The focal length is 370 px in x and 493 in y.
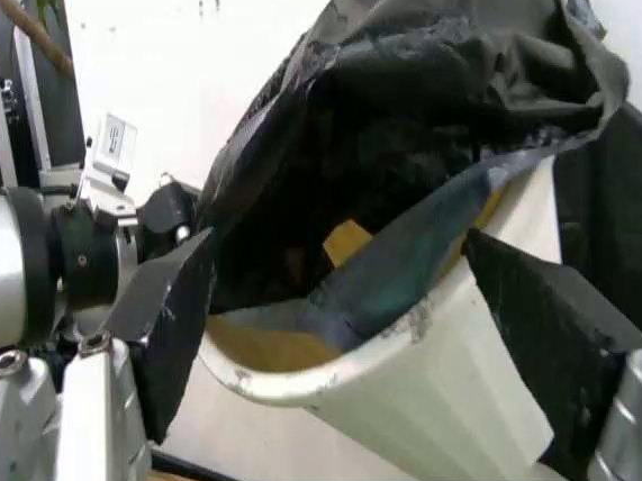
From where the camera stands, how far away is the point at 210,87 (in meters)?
0.56

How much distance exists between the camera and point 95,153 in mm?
243

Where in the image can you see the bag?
[421,116]

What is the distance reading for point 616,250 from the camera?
1.237ft

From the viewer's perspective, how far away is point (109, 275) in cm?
22.5

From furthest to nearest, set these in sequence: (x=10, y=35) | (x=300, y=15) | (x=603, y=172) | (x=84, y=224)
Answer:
(x=10, y=35)
(x=300, y=15)
(x=603, y=172)
(x=84, y=224)

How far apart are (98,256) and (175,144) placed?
42.3 cm

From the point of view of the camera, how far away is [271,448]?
64.2 cm

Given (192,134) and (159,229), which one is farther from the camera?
(192,134)

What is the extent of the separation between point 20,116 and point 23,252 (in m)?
1.42

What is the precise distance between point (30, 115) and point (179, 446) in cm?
111.6

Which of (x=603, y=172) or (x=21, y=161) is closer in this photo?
(x=603, y=172)

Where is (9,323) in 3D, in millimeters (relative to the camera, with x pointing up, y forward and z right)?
(-33, 184, -166)

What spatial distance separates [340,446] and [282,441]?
0.10m

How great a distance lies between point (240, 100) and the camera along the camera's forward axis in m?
0.55

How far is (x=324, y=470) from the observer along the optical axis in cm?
61.0

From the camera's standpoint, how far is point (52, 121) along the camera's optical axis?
1.26 meters

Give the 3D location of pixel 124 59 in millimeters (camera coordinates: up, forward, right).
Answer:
(237, 616, -344)
